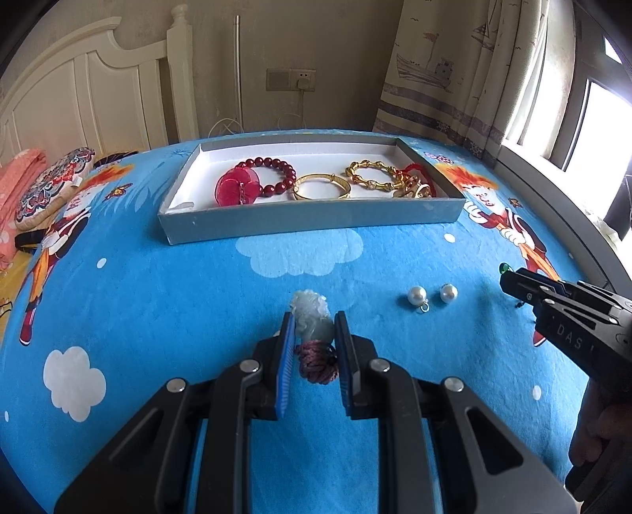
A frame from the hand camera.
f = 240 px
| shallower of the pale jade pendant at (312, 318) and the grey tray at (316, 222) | The pale jade pendant. |
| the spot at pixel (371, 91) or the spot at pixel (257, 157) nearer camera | The spot at pixel (257, 157). |
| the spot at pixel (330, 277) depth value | 18 cm. |
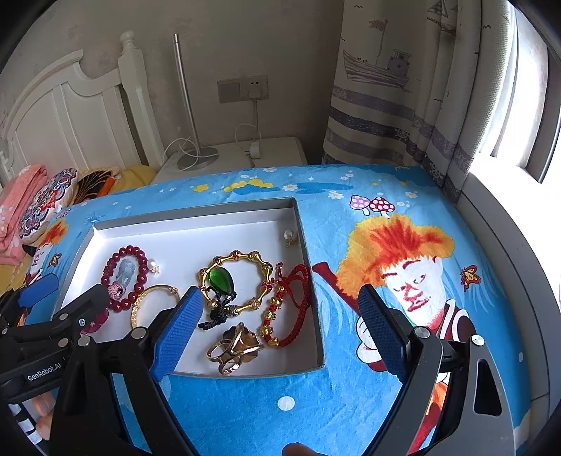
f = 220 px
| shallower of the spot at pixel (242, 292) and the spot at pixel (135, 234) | The spot at pixel (242, 292). |
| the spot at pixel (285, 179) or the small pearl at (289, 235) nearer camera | The small pearl at (289, 235). |
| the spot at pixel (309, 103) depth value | 68 cm. |
